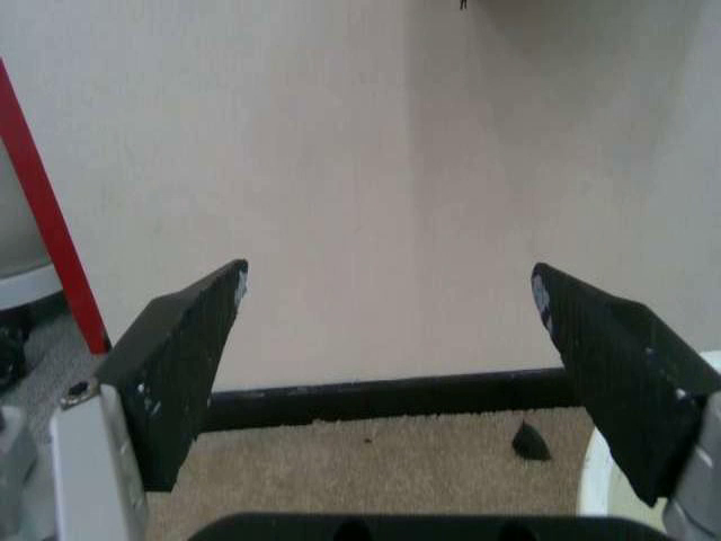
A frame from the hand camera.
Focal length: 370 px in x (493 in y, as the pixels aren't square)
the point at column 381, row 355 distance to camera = 0.493 m
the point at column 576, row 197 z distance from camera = 0.408 m
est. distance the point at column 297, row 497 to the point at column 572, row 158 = 0.435 m
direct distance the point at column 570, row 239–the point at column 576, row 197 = 0.039 m
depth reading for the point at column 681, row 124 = 0.378 m
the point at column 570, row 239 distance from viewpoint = 0.428 m
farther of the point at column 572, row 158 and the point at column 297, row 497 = the point at column 297, row 497
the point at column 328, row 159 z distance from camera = 0.391 m
